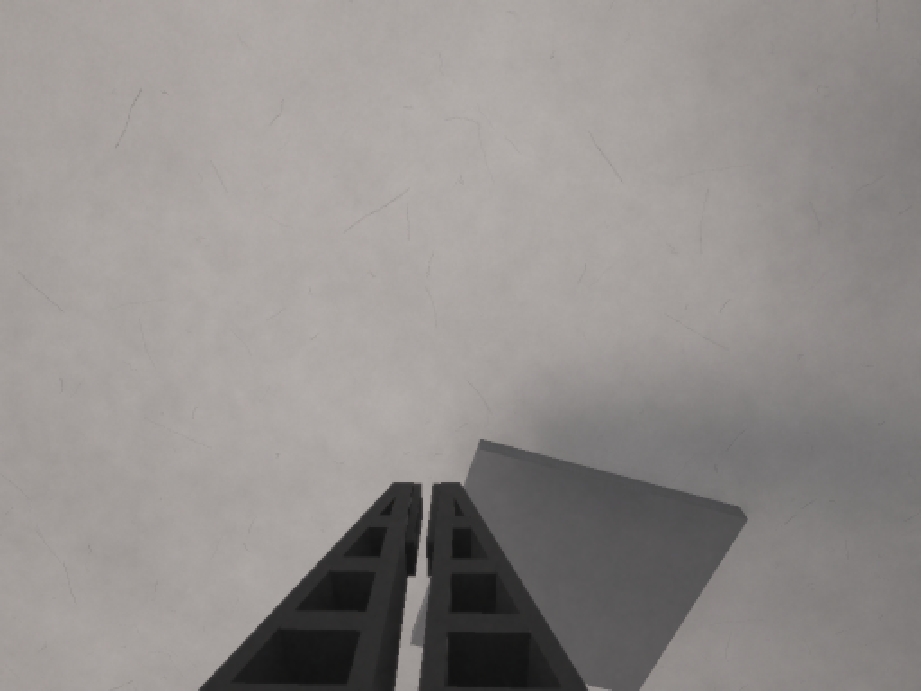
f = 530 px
Question: How far must you still advance to be level with the tile in cm? A rough figure will do. Tell me briefly.
Answer: Something like 5 centimeters.

Question: How far into the scene is pixel (400, 414), counting from the camera in cm? A rough figure will do. Tell me briefly.
Answer: 19 centimeters from the camera.

Question: Along the gripper's pointing direction, would pixel (36, 445) lie beyond a 10 centimeters advance? Yes or no?
Answer: no

Question: After going 4.4 centimeters forward, am I still short of pixel (20, 312)? Yes or no?
Answer: yes

Question: sideways and vertical correction to aim the gripper at the tile in cm? A rough figure will do. Answer in a sentence.
Answer: You'd go 6 centimeters to the right and 7 centimeters down.

Question: Which way, up or down in the wrist camera picture, should the jaws move so they point straight at pixel (20, 312)? Answer in a sentence.
Answer: It's up.

